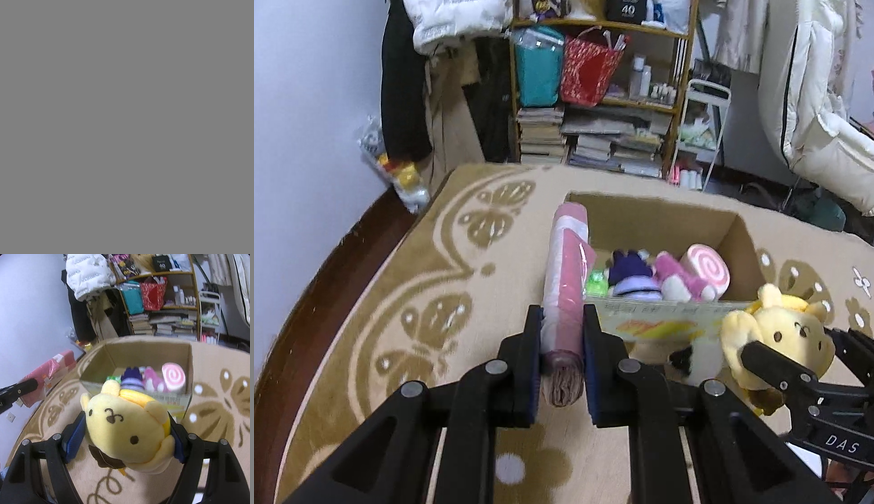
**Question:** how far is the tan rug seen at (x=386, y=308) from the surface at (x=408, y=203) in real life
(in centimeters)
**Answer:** 94.4 cm

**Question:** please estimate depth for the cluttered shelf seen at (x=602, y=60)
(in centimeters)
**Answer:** 80.3 cm

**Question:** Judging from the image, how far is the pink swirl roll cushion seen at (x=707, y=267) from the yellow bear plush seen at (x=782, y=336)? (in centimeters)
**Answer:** 21.8 cm

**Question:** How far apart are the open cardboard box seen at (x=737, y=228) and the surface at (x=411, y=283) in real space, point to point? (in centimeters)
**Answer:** 48.8 cm

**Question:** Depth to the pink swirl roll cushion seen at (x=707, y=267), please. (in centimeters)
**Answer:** 33.3 cm

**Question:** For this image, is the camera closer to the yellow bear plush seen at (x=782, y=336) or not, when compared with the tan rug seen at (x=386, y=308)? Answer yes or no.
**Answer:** yes

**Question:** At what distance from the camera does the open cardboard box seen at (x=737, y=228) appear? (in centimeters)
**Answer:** 32.8 cm

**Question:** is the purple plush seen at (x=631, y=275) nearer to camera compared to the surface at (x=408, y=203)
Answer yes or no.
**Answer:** yes

